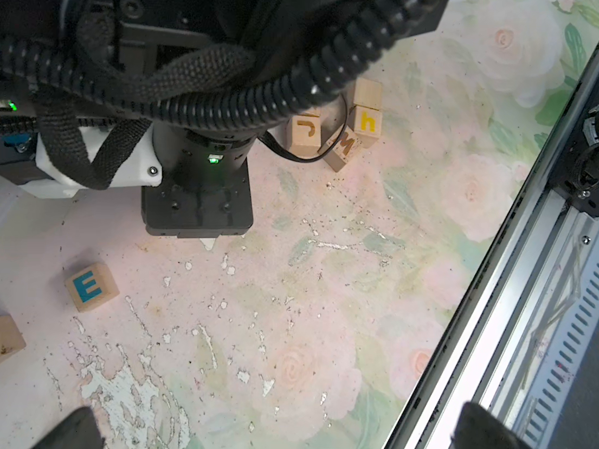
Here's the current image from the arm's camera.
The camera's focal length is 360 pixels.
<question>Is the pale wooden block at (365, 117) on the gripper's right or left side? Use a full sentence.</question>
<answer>Relative to the end effector, the pale wooden block at (365, 117) falls on the right.</answer>
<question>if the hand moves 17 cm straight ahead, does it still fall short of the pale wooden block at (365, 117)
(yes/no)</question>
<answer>Yes.</answer>
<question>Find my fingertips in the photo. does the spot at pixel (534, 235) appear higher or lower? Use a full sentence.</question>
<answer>The spot at pixel (534, 235) is higher in the photo.</answer>
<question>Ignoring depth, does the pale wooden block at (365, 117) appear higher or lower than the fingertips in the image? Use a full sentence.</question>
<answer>In the image, the pale wooden block at (365, 117) appears higher than the fingertips.</answer>
